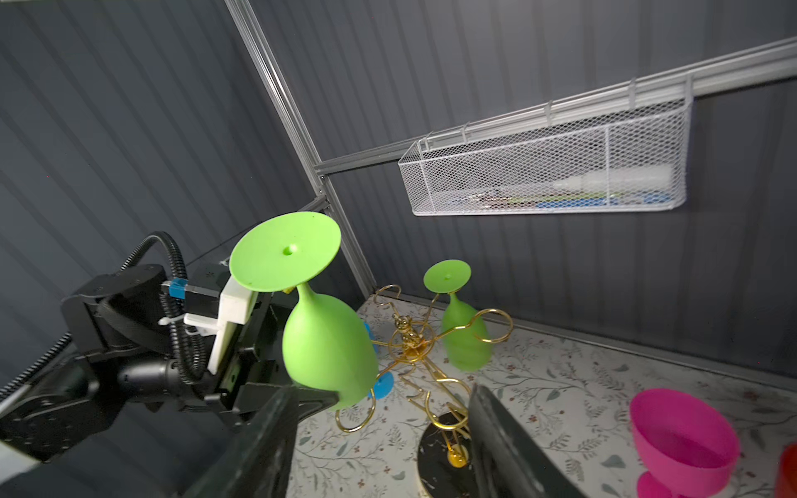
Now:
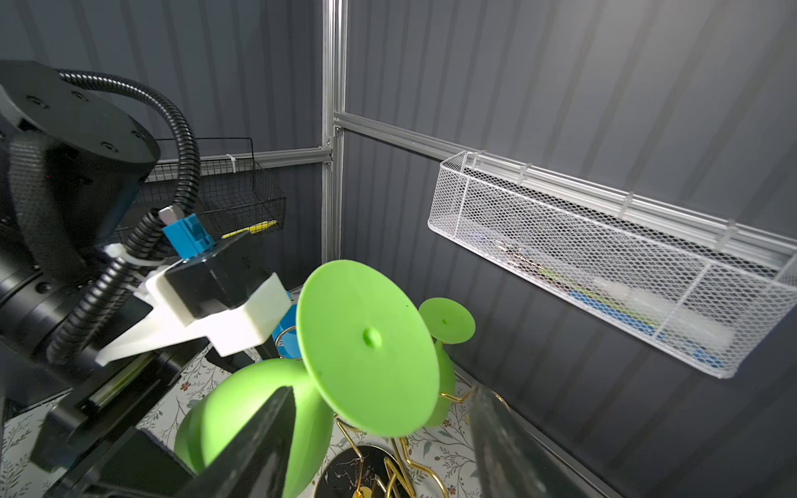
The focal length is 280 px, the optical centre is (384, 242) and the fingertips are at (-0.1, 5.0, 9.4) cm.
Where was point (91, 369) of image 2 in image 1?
[211, 378]
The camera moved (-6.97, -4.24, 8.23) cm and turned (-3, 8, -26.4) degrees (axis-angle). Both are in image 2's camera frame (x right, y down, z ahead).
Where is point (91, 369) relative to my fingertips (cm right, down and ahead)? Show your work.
Same point in image 1: (211, 378)
Lens distortion: small
With the camera's turn undone = (211, 378) rotated by (3, -8, 26.4) degrees = (110, 267)
Disparity in y = 267 - 369 = -102 px
Pixels from centre = 267 - 242 = 25 px
Depth = (focal length * move down - pixels from centre * move ahead) / disparity = (280 * (-4.24) - 25 * 8.23) / (-102) = (-1187.2 - 205.75) / (-102) = -1392.95 / (-102) = 13.7 cm
Right of the camera ~ -14.3 cm
Down from the camera ~ 5.9 cm
From the fingertips = (right, down, depth) - fingertips = (-14.3, 5.9, 13.7) - (-0.1, 5.0, 9.4) = (-14.2, 0.9, 4.3) cm
Would the fingertips close on that exact spot? no
